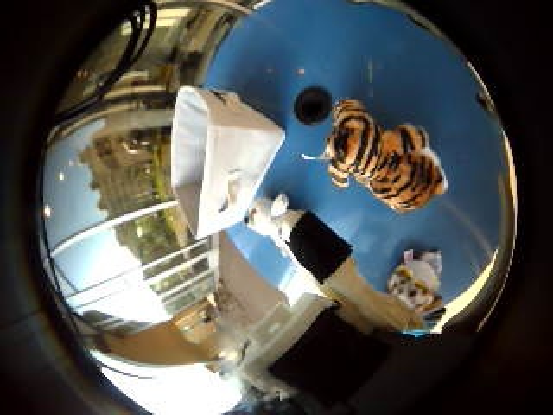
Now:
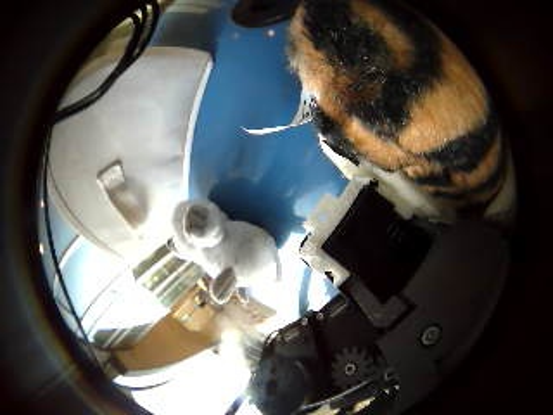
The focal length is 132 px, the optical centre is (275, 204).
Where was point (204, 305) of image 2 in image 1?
[209, 320]
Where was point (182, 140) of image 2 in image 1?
[262, 169]
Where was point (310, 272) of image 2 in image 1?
hidden
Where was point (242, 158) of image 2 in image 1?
[294, 181]
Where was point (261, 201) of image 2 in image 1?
[300, 201]
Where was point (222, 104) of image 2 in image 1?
[287, 157]
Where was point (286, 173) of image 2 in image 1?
[312, 188]
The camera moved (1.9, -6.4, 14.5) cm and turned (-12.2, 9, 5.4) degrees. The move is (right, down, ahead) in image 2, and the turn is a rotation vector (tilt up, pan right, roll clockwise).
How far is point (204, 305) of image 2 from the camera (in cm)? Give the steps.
Same point in image 1: (209, 320)
Lens distortion: too large to triangulate
Estimated depth: about 423.5 cm
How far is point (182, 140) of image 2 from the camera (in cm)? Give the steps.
Same point in image 1: (262, 169)
Lens distortion: too large to triangulate
Estimated depth: about 11.5 cm
